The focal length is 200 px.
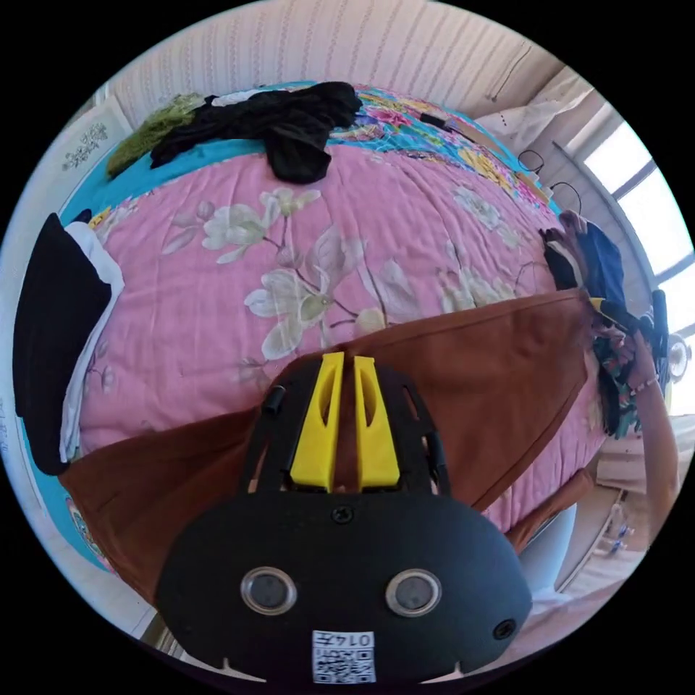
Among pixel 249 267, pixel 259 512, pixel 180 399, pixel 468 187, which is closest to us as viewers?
pixel 259 512

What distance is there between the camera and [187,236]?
171 mm

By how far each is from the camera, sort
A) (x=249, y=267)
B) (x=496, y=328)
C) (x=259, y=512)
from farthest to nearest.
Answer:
(x=496, y=328), (x=249, y=267), (x=259, y=512)

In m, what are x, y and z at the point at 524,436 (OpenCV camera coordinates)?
(0.232, 0.109, 0.199)

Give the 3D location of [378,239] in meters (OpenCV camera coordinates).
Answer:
(0.033, -0.136, 0.217)

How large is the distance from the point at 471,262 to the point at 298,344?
0.256 meters

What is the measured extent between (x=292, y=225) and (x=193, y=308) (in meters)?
0.139

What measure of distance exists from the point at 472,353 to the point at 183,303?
1.034ft

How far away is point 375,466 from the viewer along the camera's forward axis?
64mm

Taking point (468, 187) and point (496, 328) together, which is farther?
point (468, 187)

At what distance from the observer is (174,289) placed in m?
0.159

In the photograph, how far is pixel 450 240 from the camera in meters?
0.238

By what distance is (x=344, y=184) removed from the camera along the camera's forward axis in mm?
225

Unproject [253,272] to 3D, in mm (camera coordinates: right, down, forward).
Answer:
(-97, -83, 182)

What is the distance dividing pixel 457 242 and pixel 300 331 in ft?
0.811

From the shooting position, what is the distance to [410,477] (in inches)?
2.37

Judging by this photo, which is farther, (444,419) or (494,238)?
(494,238)

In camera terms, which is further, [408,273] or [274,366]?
[408,273]

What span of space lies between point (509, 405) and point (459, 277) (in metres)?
0.175

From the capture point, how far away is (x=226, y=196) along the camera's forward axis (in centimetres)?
19.0

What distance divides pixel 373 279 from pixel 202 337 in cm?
18.0

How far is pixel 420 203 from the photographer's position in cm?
24.2

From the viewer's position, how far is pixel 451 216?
0.815ft
